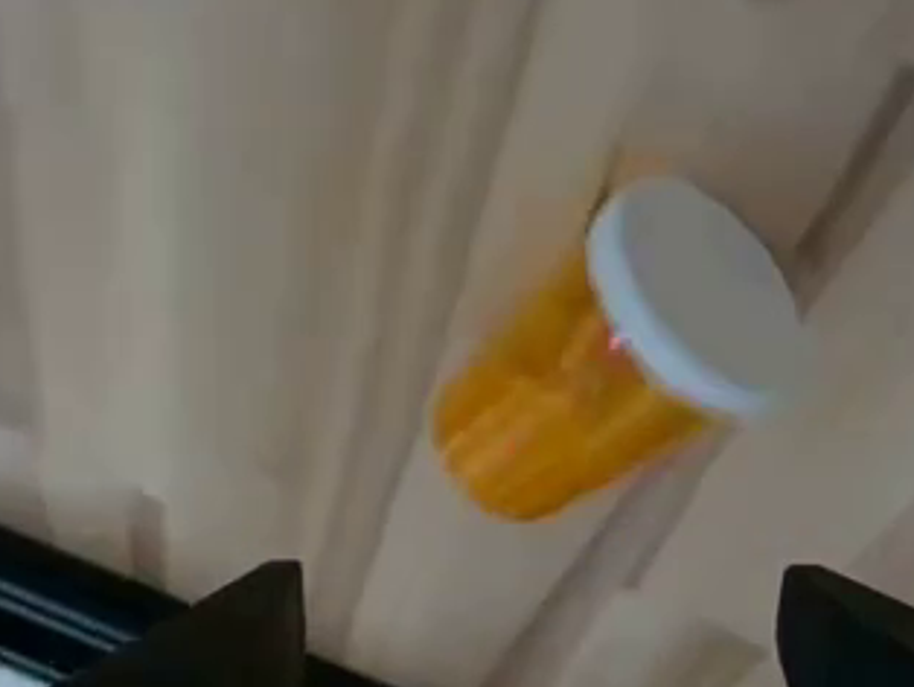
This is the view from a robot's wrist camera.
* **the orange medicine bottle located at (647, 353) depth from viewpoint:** 0.156 metres.
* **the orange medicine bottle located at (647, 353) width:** 0.043 metres.
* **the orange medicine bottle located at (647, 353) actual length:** 0.080 metres.
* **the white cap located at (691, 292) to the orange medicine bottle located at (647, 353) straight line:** 0.015 metres.
